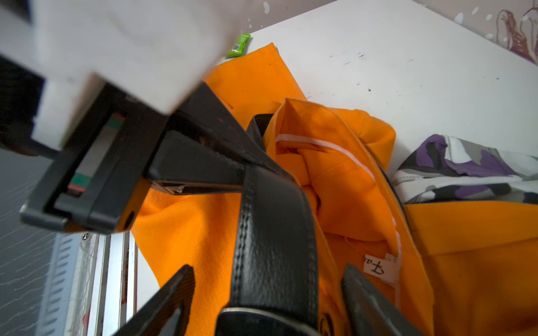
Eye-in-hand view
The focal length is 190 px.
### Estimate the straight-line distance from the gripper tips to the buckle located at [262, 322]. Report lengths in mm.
31

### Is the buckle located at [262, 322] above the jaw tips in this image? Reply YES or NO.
NO

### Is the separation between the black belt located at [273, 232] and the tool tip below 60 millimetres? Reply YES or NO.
YES

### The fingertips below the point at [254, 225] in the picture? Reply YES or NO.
YES

